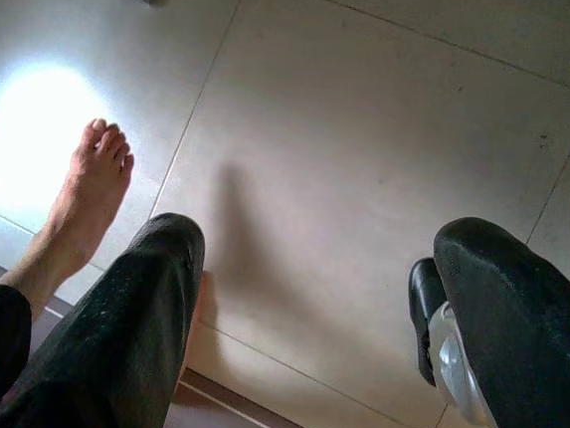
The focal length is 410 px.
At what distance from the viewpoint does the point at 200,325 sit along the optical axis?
0.673m

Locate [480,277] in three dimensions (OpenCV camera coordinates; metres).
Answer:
(0.039, 0.013, 0.078)

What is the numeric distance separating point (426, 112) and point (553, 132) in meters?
0.180

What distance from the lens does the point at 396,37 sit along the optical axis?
60.0 cm

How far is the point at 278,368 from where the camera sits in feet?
2.124

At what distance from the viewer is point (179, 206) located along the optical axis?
0.675 m

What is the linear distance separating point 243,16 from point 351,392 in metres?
0.624

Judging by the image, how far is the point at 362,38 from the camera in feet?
2.002

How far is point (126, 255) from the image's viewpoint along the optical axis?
77 mm

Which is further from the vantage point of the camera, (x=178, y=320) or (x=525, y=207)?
(x=525, y=207)

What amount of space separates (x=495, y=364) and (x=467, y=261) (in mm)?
21

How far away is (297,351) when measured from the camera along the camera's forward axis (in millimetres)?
640

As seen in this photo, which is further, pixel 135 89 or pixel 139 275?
pixel 135 89

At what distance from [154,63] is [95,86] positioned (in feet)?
0.393

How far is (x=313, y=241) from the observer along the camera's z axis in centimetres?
63.0

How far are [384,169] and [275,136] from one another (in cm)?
17.8

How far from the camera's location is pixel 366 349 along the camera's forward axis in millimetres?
617

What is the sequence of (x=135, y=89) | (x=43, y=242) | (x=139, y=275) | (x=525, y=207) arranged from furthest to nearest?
(x=135, y=89)
(x=525, y=207)
(x=43, y=242)
(x=139, y=275)

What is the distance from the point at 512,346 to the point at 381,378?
0.603 metres

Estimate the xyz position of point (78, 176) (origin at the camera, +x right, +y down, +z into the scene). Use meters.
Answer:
(-0.264, -0.048, 0.518)

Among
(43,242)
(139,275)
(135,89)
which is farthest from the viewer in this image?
(135,89)

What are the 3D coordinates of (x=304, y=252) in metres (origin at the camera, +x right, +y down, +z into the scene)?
(0.032, 0.060, 0.633)
